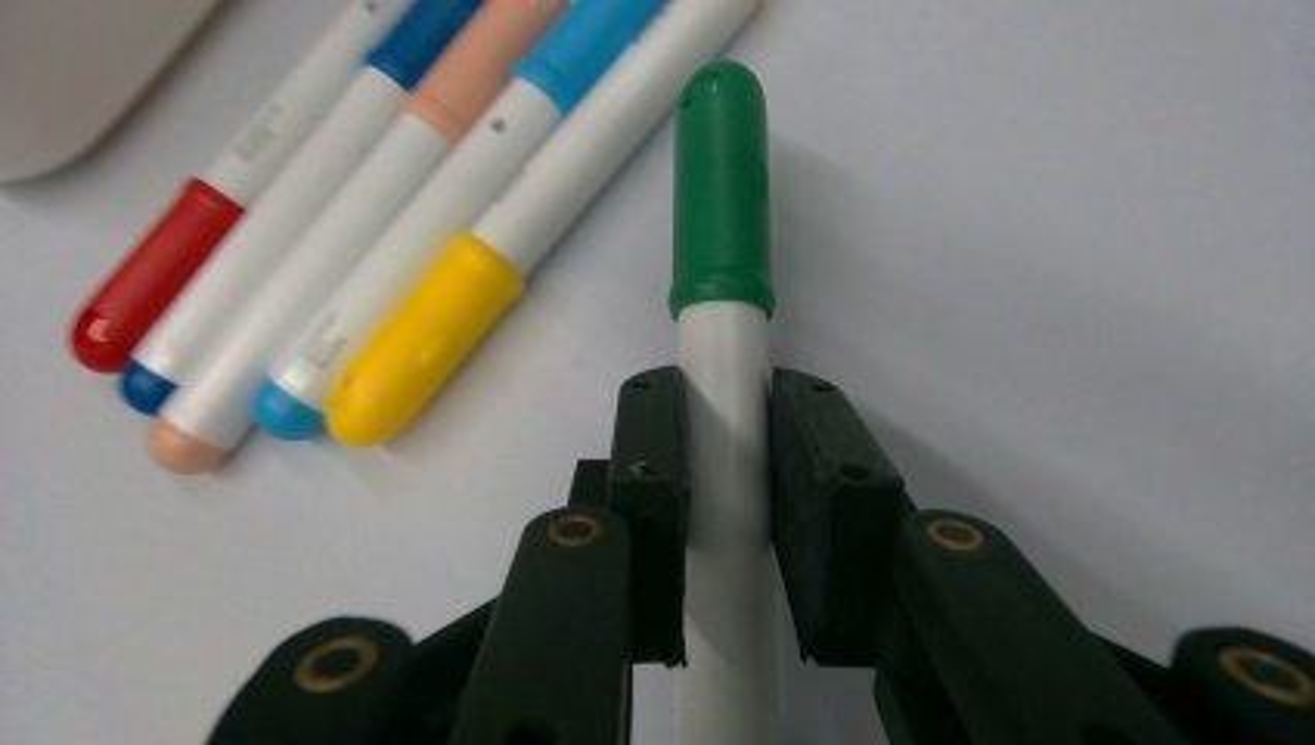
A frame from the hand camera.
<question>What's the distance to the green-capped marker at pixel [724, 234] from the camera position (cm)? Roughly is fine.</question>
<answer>10 centimetres</answer>
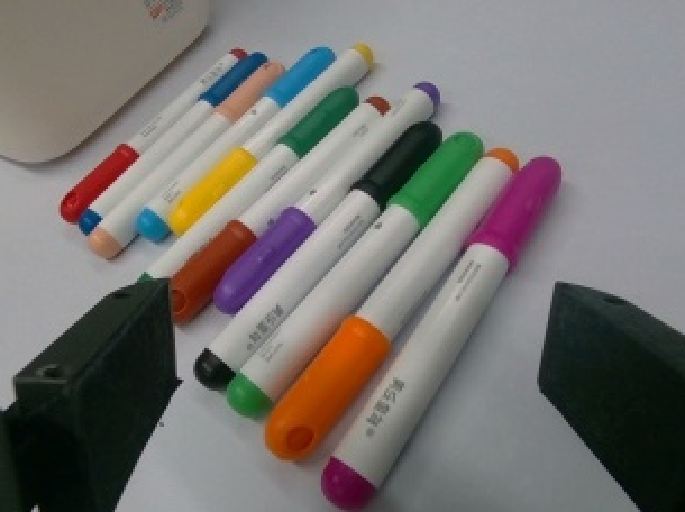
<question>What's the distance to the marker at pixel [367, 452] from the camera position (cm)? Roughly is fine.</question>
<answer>13 centimetres</answer>
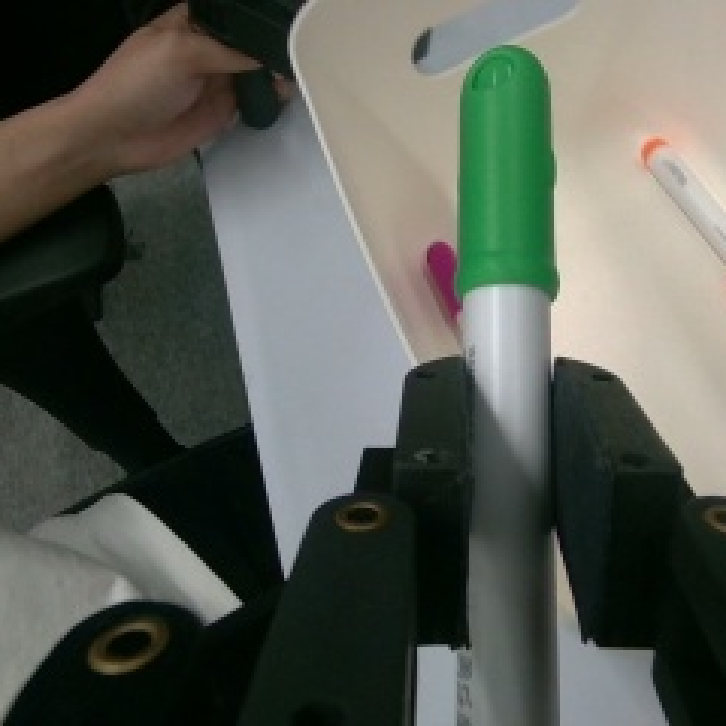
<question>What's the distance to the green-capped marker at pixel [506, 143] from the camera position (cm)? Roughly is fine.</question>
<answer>12 centimetres</answer>
